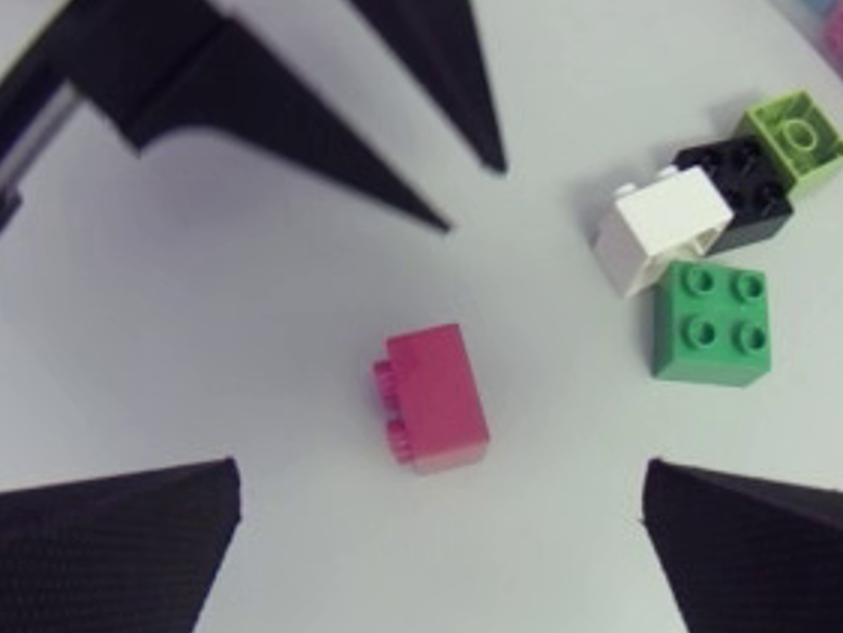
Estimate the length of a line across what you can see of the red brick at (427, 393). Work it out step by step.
Real size ≈ 3.5 cm
Opposite edges: (411, 330), (446, 467)
Apparent size = √((446 − 411)² + (467 − 330)²) = 141 px
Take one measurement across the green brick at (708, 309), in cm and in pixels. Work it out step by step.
Real size ≈ 3.6 cm
Opposite edges: (708, 259), (708, 382)
Apparent size = 382 − 259 = 123 px
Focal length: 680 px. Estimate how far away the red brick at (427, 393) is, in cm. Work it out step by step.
Distance = focal length × real size / apparent size = 680 × 3.5 / 141 = 16.9 cm
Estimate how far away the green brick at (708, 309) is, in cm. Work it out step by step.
Distance = focal length × real size / apparent size = 680 × 3.6 / 123 = 19.9 cm
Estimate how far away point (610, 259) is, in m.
0.204
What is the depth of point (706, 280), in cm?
19.1
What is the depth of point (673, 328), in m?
0.186
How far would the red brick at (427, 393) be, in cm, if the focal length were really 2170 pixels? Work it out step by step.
Distance = focal length × real size / apparent size = 2170 × 3.5 / 141 = 53.9 cm
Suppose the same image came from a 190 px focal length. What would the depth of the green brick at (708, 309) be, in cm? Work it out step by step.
Distance = focal length × real size / apparent size = 190 × 3.6 / 123 = 5.6 cm
